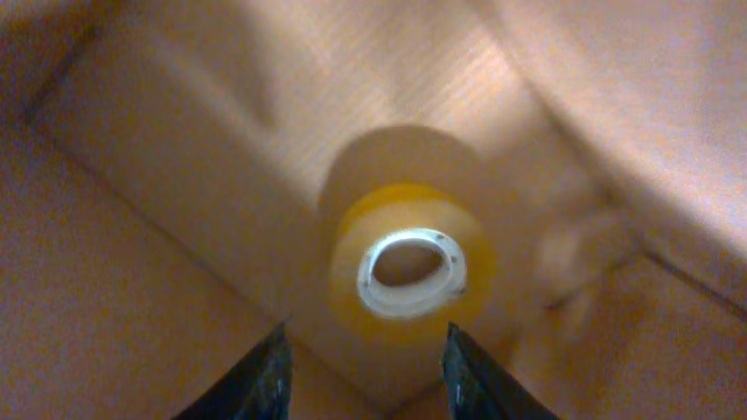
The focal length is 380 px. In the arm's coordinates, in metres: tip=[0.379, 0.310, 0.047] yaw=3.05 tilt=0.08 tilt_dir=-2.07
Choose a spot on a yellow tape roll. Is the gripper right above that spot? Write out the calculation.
Yellow tape roll: at (403, 317)
Going straight down, the gripper lands at: (366, 264)
Offset right in the image ≈ 0.014 m
Offset up in the image ≈ -0.025 m
Image right, in the arm's axes = (cos(yaw), sin(yaw)) = (cos(3.05), sin(3.05)) = (-0.996, 0.091)
Image up, in the arm's axes = (-sin(yaw), cos(yaw)) = (-0.091, -0.996)
Move = offset right · image right + offset up · image up = 0.014 · (-0.996, 0.091) + (-0.025) · (-0.091, -0.996) = (-0.012, 0.026) m
Target = tip + move = (0.379, 0.310) + (-0.012, 0.026) = (0.367, 0.336) m
Length of the move = √((-0.012)² + 0.026²) = 0.029 m
Lined up (within 0.02 m)? 0.029 ≥ 0.02, so no
